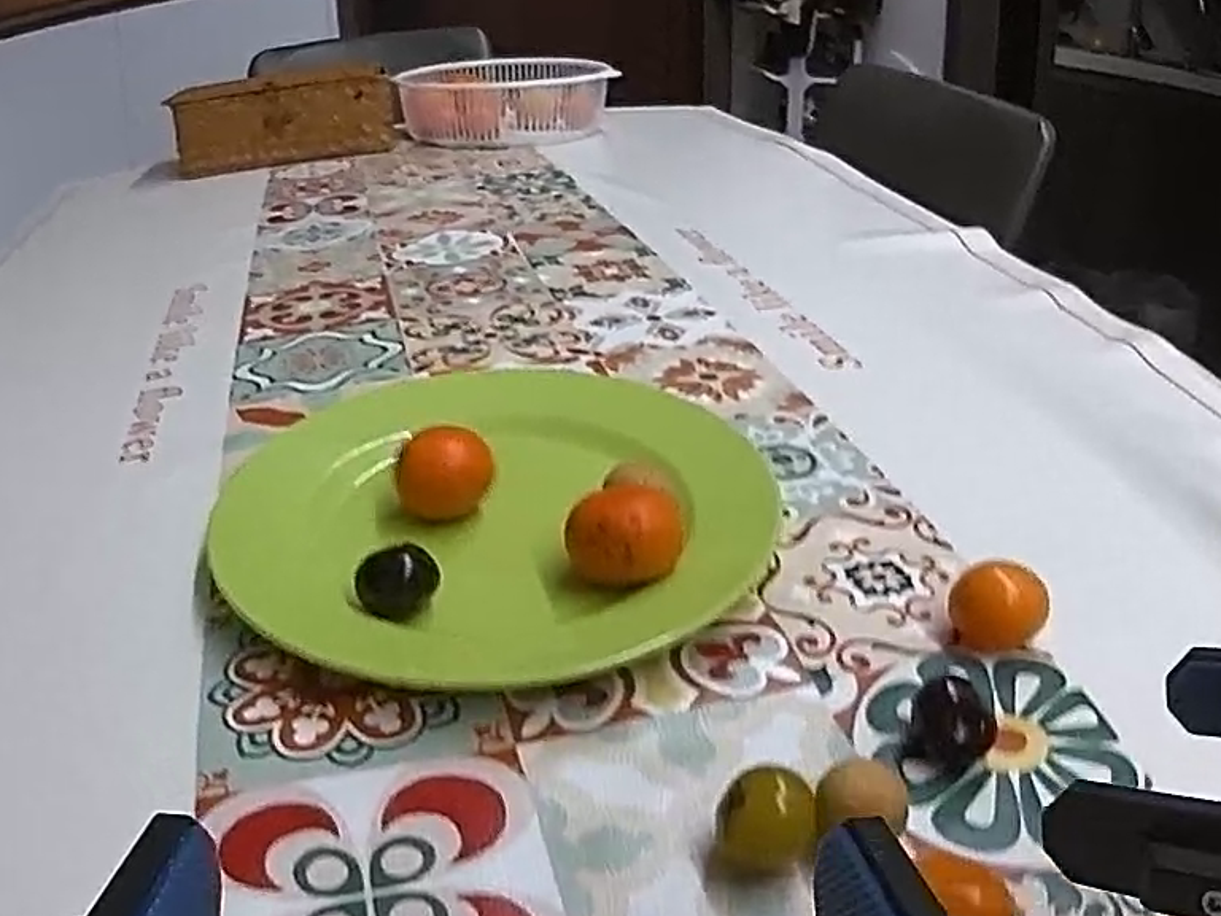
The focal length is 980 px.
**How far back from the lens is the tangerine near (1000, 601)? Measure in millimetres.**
302 mm

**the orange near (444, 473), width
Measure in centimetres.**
3.7 cm

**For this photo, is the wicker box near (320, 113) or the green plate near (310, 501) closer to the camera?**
the green plate

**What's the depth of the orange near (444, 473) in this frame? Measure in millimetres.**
363 mm

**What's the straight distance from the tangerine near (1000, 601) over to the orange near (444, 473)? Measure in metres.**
0.205 m

